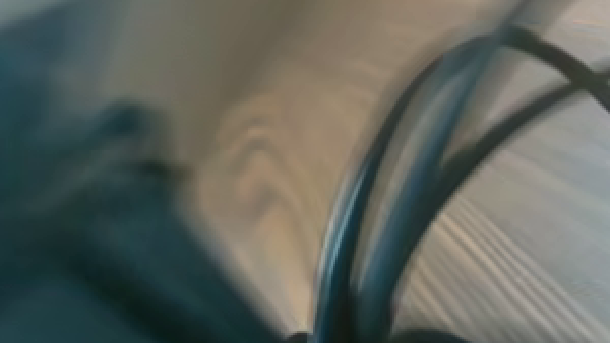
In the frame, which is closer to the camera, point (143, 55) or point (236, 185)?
point (236, 185)

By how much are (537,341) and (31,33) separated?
0.861 ft

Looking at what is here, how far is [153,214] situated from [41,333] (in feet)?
0.106

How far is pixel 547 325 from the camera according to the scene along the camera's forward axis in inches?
11.72

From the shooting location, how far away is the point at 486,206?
36.8cm

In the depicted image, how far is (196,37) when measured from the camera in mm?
908

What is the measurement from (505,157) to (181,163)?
664 millimetres

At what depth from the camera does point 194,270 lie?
134 millimetres

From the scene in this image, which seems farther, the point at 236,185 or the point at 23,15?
the point at 236,185

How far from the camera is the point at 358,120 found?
55.3 cm

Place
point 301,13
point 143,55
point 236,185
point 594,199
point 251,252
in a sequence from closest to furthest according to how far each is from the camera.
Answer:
point 594,199 → point 251,252 → point 236,185 → point 301,13 → point 143,55

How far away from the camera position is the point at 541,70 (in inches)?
14.87

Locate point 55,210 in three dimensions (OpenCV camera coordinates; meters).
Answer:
(-0.048, 0.007, 0.132)

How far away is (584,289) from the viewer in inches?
11.33

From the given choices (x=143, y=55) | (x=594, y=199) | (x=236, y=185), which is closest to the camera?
(x=594, y=199)

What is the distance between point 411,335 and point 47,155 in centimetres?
27.7

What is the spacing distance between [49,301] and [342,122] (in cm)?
47.0

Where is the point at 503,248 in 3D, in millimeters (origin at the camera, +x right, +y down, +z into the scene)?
(104, 40, 343)

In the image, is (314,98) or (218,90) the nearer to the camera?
(314,98)

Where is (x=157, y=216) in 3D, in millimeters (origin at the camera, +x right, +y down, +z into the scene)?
(-30, 9, 140)

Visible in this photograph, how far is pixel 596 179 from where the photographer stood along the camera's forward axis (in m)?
0.307

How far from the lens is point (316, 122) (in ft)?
2.063
